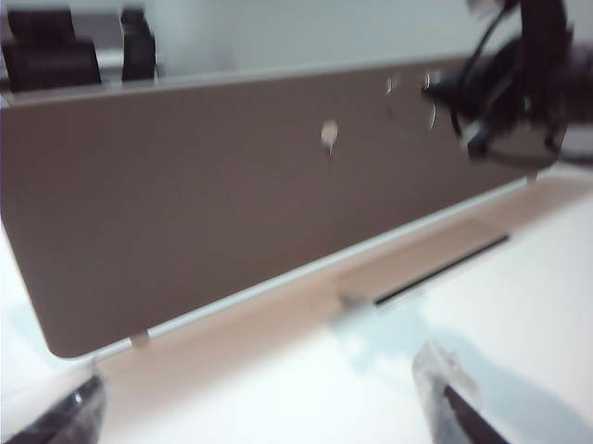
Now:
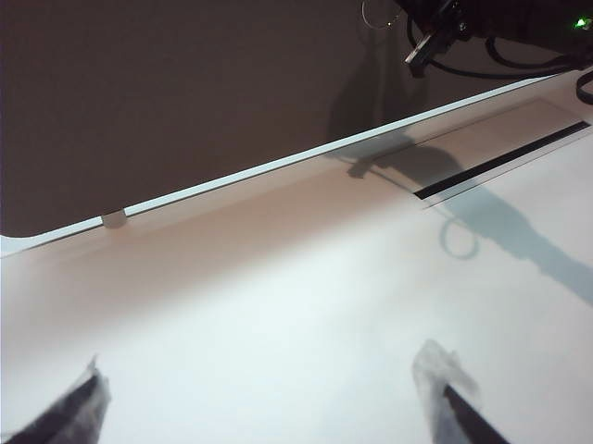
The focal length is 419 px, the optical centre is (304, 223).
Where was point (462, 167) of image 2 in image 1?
[408, 282]
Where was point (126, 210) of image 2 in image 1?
[149, 331]
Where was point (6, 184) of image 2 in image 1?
[68, 318]
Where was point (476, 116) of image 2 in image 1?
[419, 238]
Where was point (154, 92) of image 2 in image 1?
[174, 246]
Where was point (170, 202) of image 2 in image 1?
[180, 323]
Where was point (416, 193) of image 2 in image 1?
[372, 304]
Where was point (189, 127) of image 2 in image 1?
[197, 267]
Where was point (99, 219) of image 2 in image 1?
[127, 341]
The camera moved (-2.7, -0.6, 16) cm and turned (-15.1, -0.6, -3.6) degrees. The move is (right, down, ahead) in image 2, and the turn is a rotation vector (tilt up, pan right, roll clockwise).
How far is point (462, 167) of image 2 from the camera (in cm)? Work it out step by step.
Same point in image 1: (408, 282)
Lens distortion: small
With the camera's turn undone = (408, 282) rotated by (15.1, 0.6, 3.6) degrees = (412, 178)
Parallax in x = 412 - 462 = -50 px
Pixels from centre = 412 - 304 = 108 px
Depth = (focal length * move right - pixels from centre * move ahead) / parallax = (419 * (-2.7) - 108 * 16) / (-50) = (-1131.3 - 1728) / (-50) = -2859.3 / (-50) = 57.2 cm
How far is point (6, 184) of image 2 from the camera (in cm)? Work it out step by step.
Same point in image 1: (68, 318)
Lens distortion: small
With the camera's turn undone = (68, 318) rotated by (15.1, 0.6, 3.6) degrees = (76, 191)
Parallax in x = 76 - 6 = 70 px
Pixels from centre = 76 - 304 = -228 px
Depth = (focal length * move right - pixels from centre * move ahead) / parallax = (419 * (-2.7) - (-228) * 16) / 70 = (-1131.3 - (-3648)) / 70 = 2516.7 / 70 = 36.0 cm
